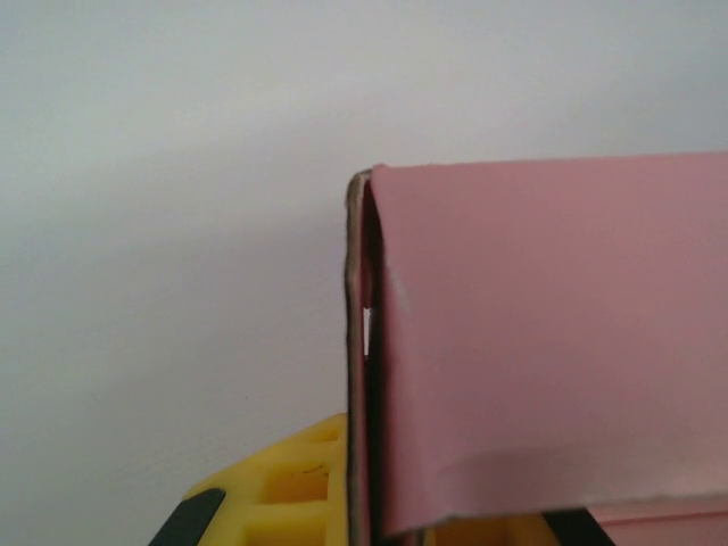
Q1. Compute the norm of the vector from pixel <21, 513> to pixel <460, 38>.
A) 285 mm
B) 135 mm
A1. A) 285 mm

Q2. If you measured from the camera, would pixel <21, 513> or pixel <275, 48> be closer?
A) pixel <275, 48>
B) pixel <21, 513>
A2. B) pixel <21, 513>

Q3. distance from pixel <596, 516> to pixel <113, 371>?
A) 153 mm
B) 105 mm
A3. A) 153 mm

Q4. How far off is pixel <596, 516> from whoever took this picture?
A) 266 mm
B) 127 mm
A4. B) 127 mm

